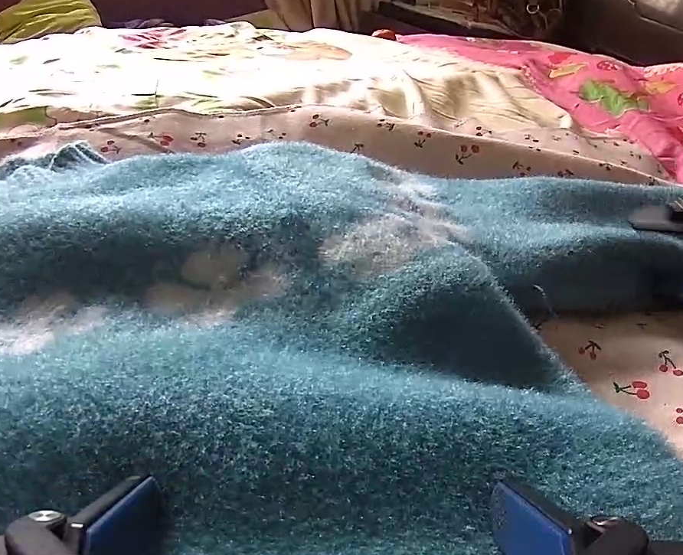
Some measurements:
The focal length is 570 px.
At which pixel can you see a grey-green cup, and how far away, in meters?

not in view

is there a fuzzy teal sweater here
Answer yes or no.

yes

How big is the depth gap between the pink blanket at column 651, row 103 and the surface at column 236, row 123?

0.239 m

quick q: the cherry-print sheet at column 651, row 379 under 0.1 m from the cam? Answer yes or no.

no

